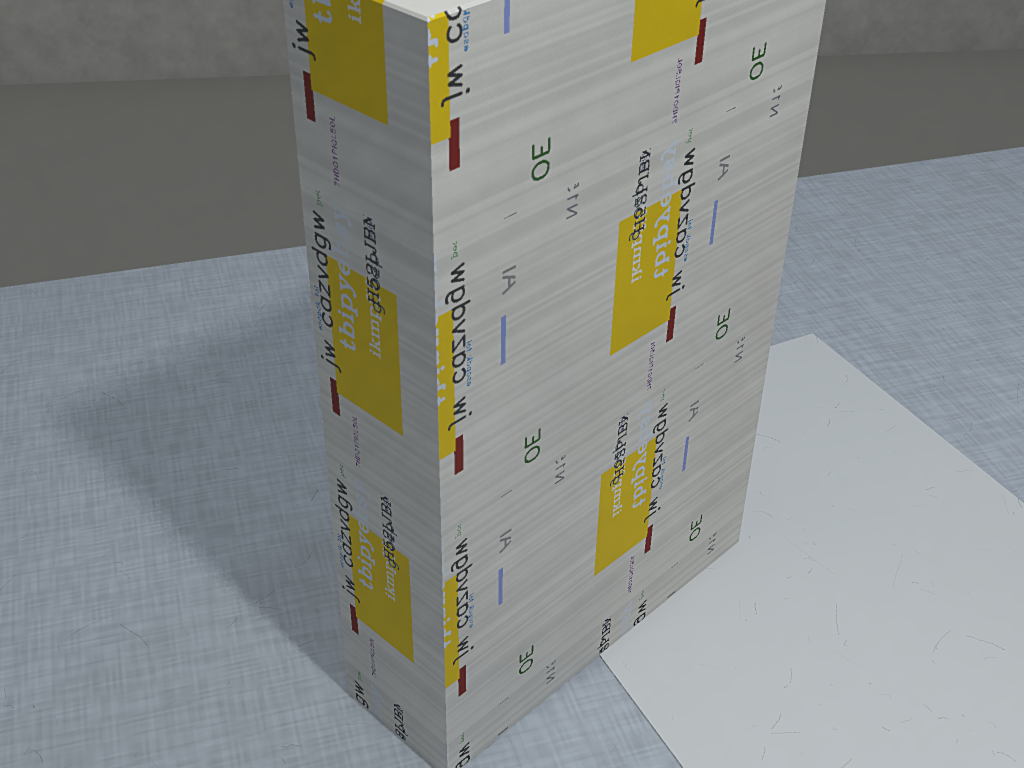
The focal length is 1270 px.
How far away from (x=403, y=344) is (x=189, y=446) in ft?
0.99

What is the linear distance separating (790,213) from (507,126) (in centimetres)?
17.9

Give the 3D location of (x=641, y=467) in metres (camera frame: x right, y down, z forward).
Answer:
(0.050, 0.032, 0.491)

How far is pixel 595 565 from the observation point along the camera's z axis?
0.50 meters

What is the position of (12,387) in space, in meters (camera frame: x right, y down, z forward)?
(-0.269, 0.002, 0.685)

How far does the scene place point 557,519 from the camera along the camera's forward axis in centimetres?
46.1

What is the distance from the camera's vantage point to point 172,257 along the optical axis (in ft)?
8.13

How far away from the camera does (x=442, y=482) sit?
1.306 ft

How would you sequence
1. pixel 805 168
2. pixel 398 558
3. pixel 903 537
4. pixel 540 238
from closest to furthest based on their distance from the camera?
pixel 540 238
pixel 398 558
pixel 903 537
pixel 805 168

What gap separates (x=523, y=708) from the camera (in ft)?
1.66

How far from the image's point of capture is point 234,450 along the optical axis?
0.64 metres

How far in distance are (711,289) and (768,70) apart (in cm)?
8.2

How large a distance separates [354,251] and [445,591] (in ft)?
0.40

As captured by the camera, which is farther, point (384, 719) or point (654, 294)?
point (384, 719)

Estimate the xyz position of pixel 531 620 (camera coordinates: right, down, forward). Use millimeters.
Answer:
(7, 89, 479)

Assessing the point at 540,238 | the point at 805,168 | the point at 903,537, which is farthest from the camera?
the point at 805,168

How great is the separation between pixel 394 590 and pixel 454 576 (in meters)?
0.03

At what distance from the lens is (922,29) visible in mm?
3349

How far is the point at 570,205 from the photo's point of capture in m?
0.39

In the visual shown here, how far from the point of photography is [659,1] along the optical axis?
373 millimetres

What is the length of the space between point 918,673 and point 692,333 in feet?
0.60

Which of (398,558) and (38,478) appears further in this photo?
(38,478)
